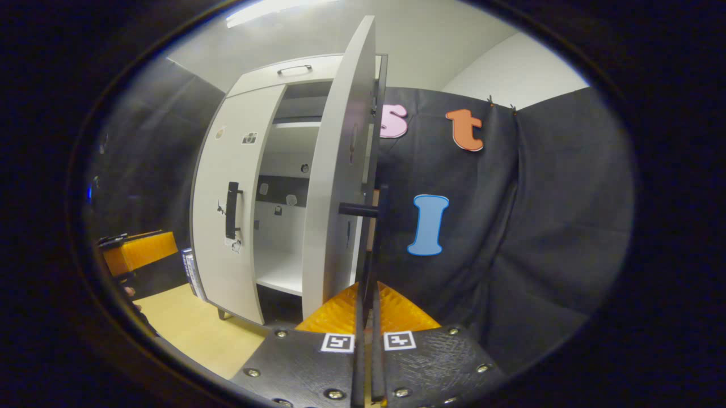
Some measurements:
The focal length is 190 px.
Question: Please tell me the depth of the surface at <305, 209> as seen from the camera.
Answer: The camera is 26.6 inches from the surface at <305, 209>.

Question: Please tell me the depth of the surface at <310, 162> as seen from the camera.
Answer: The camera is 26.4 inches from the surface at <310, 162>.

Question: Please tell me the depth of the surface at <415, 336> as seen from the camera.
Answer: The camera is 2.4 inches from the surface at <415, 336>.

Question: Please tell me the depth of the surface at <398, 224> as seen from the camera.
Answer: The camera is 30.4 inches from the surface at <398, 224>.

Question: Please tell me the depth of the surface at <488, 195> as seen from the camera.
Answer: The camera is 26.7 inches from the surface at <488, 195>.

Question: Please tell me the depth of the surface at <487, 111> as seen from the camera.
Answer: The camera is 26.5 inches from the surface at <487, 111>.

